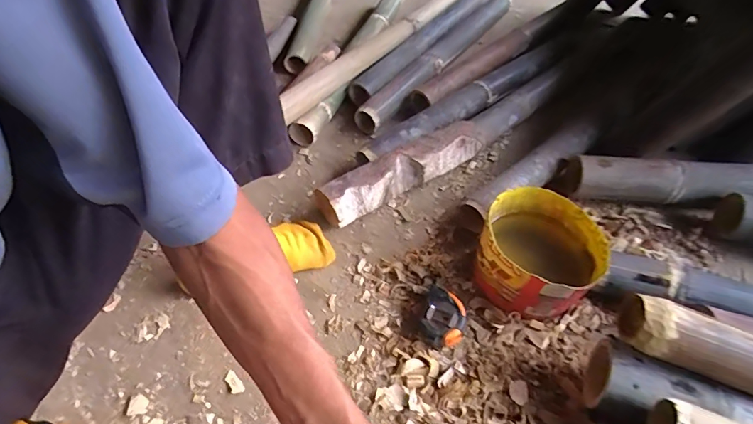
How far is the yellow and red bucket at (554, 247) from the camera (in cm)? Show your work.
Edges: (475, 254), (610, 254)
Real size ~ 18.2 cm
Size in pixels = 610 - 475 = 135 px
Focal length ~ 410 px
Distance from the camera = focal length * real size / size in pixels = 410 * 18.2 / 135 = 55.3 cm
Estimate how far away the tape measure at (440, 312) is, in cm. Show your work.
Edges: (439, 286), (439, 348)
Real size ~ 8.1 cm
Size in pixels = 348 - 286 = 62 px
Distance from the camera = focal length * real size / size in pixels = 410 * 8.1 / 62 = 53.6 cm
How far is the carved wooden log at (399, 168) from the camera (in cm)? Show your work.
Edges: (321, 212), (477, 131)
Real size ~ 29.6 cm
Size in pixels = sqrt((477 - 321)**2 + (212 - 131)**2) = 176 px
Distance from the camera = focal length * real size / size in pixels = 410 * 29.6 / 176 = 69.0 cm
